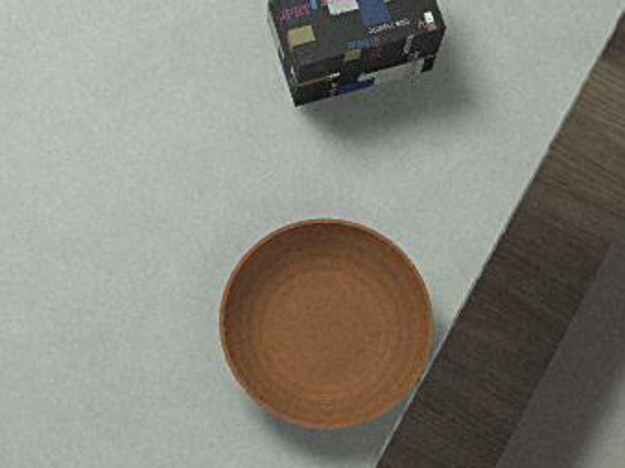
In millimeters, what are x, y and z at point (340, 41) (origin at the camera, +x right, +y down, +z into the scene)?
(19, -132, 954)

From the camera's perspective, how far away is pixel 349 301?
3.219 feet

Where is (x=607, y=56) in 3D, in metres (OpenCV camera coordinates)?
(0.418, -0.252, 1.983)

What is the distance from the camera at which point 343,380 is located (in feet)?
3.17

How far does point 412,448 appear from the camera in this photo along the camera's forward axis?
5.969 ft

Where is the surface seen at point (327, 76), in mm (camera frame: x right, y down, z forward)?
(10, -111, 982)

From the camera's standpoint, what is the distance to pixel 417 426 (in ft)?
6.00

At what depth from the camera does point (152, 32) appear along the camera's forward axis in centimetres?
103.3

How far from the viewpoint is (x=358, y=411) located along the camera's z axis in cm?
94.1

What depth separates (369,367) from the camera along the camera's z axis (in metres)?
0.97

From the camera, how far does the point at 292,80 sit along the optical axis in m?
1.00

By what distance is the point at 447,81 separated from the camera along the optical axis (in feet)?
3.39
